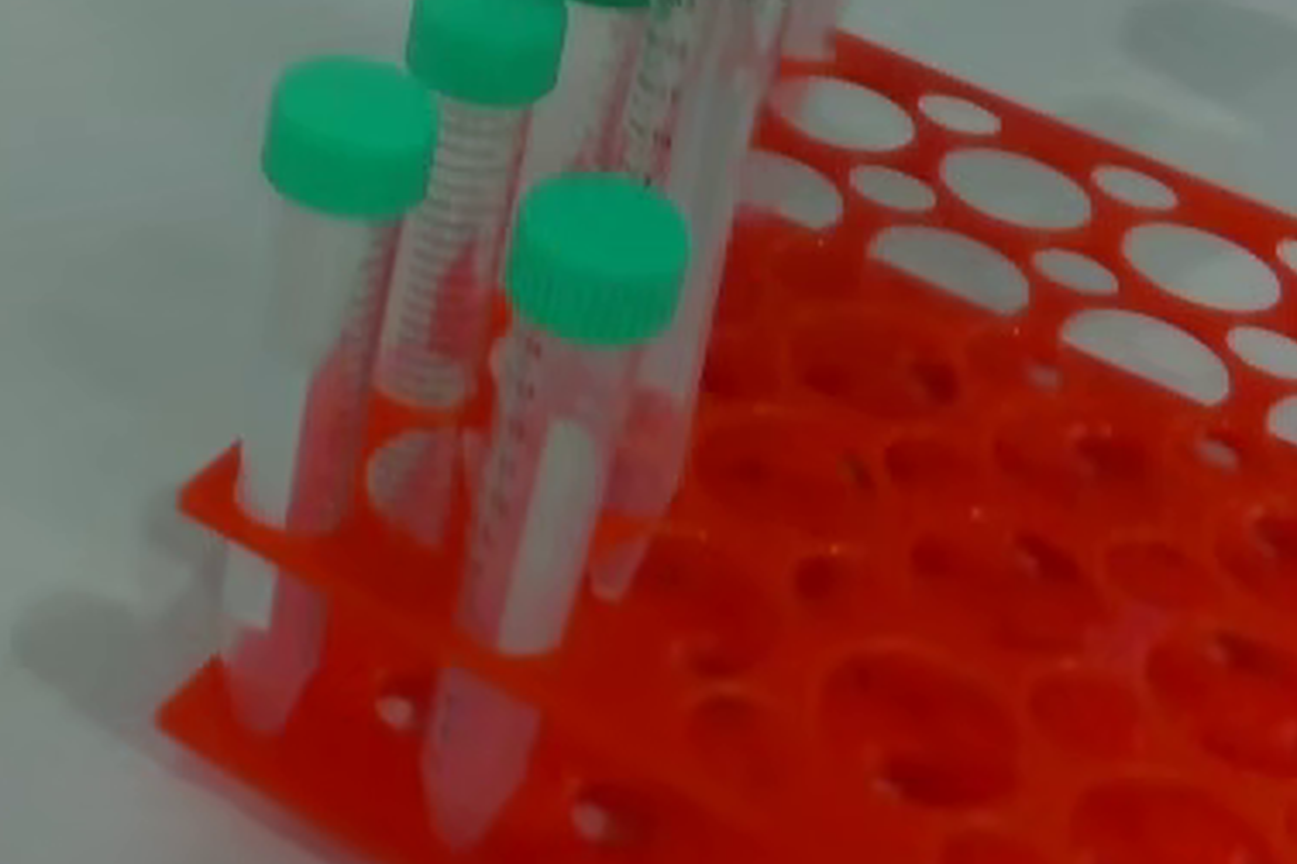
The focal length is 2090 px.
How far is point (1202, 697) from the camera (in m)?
0.314
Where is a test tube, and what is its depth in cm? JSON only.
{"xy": [349, 122], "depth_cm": 24.8}
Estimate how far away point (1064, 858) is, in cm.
26.6
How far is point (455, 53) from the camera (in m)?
0.273
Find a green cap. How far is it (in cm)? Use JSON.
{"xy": [600, 246], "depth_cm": 23.8}
